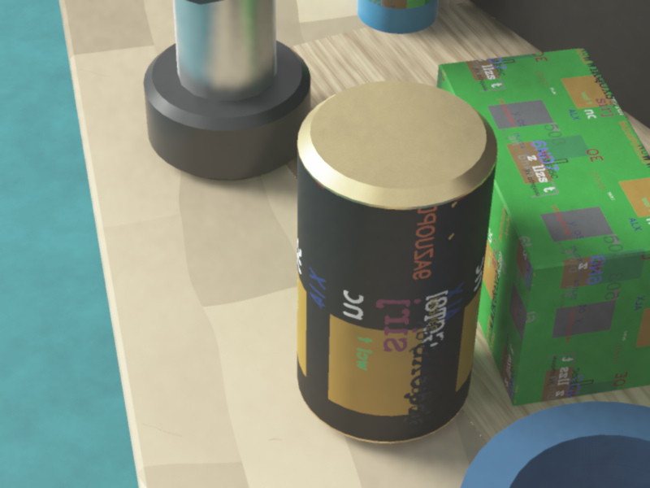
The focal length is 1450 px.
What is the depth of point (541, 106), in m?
0.570
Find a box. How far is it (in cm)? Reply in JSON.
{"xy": [561, 227], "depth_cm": 51.7}
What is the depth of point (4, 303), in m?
1.630
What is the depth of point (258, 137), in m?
0.630
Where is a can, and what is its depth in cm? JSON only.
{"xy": [391, 257], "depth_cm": 46.8}
